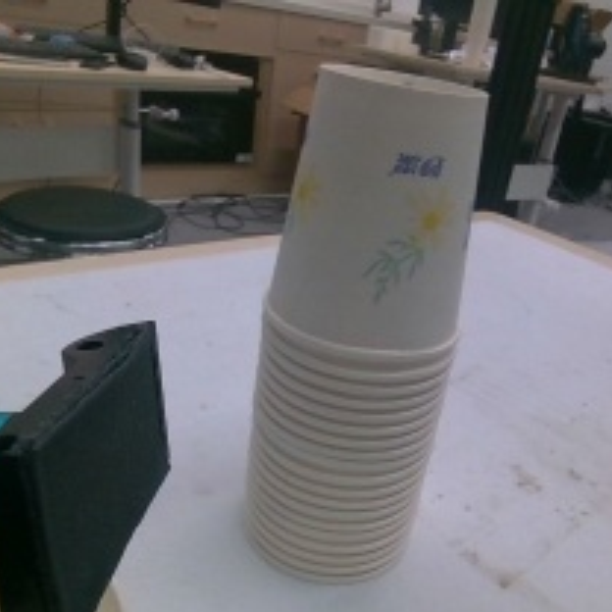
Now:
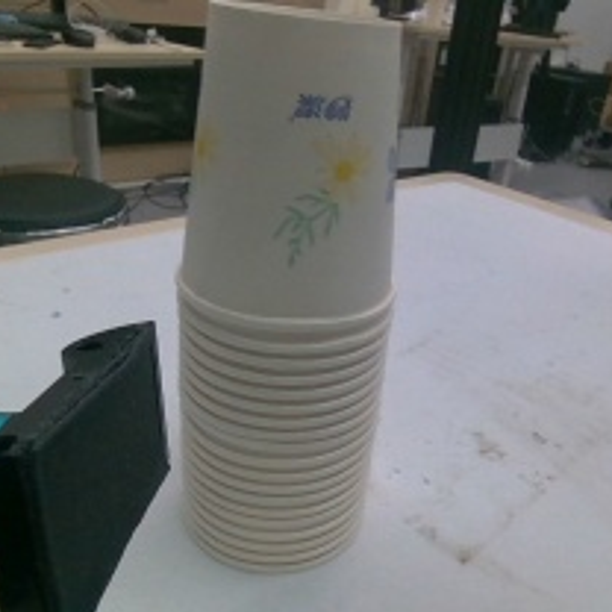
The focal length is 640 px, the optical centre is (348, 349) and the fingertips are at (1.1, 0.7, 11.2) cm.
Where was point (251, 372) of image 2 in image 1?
[328, 394]
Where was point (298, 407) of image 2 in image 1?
[367, 430]
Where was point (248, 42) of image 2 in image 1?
[357, 106]
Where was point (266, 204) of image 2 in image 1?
[360, 246]
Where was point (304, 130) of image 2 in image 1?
[400, 185]
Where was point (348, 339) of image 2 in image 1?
[419, 371]
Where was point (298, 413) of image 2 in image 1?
[366, 435]
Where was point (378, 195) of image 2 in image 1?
[456, 244]
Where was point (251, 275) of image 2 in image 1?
[339, 308]
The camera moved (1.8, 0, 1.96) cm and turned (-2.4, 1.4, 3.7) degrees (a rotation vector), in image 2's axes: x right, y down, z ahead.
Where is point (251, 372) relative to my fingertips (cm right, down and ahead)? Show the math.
Same point in image 1: (328, 394)
Lens distortion: small
Without the rotation = (328, 394) rotated by (2.4, -1.4, -3.7) degrees = (314, 369)
Shift in x = 314 − 251 = 63 px
Pixels from centre = 314 − 348 = -34 px
Depth = (focal length × move right − pixels from centre × move ahead) / shift = (640 × 1.8 − (-34) × 1.96) / 63 = (1152 − (-66.64)) / 63 = 1218.64 / 63 = 19.3 cm
Right of the camera = (x − centre x) × depth / focal length = (251 − 348) × 19.3 / 640 = -2.9 cm
Down from the camera = (y − centre y) × depth / focal length = (372 − 349) × 19.3 / 640 = 0.7 cm
Offset = (right, down, depth) − fingertips = (-2.9, 0.7, 19.3) − (1.1, 0.7, 11.2) = (-4.0, 0.0, 8.1) cm
Between the fingers? no
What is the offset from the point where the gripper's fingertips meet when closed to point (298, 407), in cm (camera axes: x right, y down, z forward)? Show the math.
Same point in image 1: (367, 430)
Lens distortion: small
Without the rotation = (367, 430) rotated by (2.4, -1.4, -3.7) degrees = (356, 402)
Shift in x = 356 − 298 = 58 px
Pixels from centre = 356 − 348 = 8 px
Depth = (focal length × move right − pixels from centre × move ahead) / shift = (640 × 1.8 − 8 × 1.96) / 58 = (1152 − 15.68) / 58 = 1136.32 / 58 = 19.6 cm
Right of the camera = (x − centre x) × depth / focal length = (298 − 348) × 19.6 / 640 = -1.5 cm
Down from the camera = (y − centre y) × depth / focal length = (407 − 349) × 19.6 / 640 = 1.8 cm
Offset = (right, down, depth) − fingertips = (-1.5, 1.8, 19.6) − (1.1, 0.7, 11.2) = (-2.6, 1.1, 8.4) cm
Between the fingers? no
